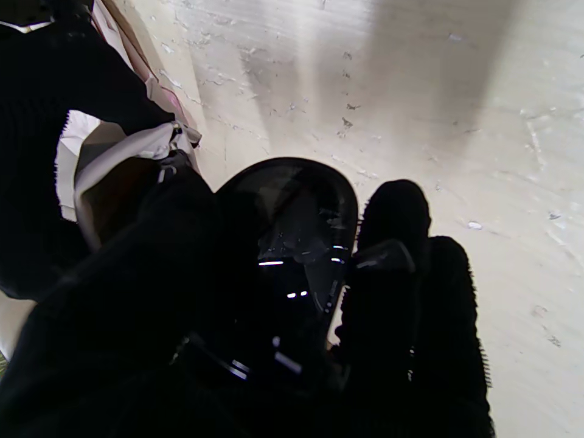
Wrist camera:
### How much more distant than the spot at (x=576, y=214) is the spot at (x=359, y=144), in inches?
2.9

### How much more distant than the spot at (x=241, y=191) is the spot at (x=379, y=117), in inches?
5.2

### How much more distant than the spot at (x=97, y=236) is the spot at (x=381, y=173), in inches?
5.7

### Distance of the spot at (x=488, y=92) from the lens, in inches?
7.4

### how far between the spot at (x=488, y=92) and the spot at (x=97, y=236)
(in inches)
8.2

